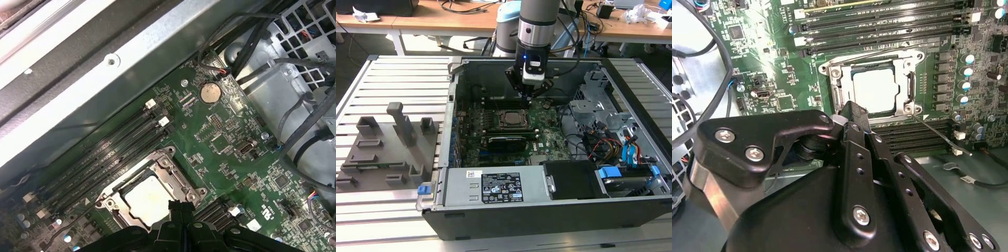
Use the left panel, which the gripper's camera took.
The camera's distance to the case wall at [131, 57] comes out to 69 millimetres.
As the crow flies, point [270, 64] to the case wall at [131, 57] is 207 millimetres.
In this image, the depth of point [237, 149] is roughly 224 millimetres.
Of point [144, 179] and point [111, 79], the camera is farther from point [144, 179].
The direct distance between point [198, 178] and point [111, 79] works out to 179 millimetres.
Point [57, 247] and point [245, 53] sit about 289 millimetres from each other.
